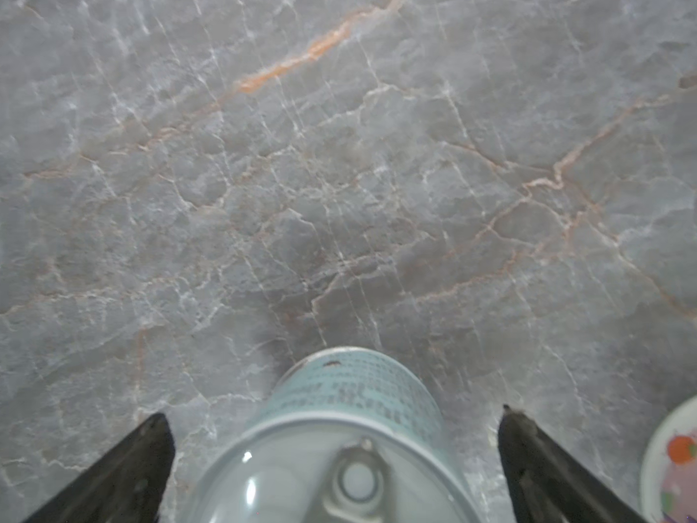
> How far do I shift left or right to line up with the lid at (314, 485)? (Unit: mm) Answer in JSON. Positive means right.
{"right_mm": -4}
> If I'm looking through this camera, how far away is the lid at (314, 485)? (Unit: mm) Answer in JSON.
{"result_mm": 77}
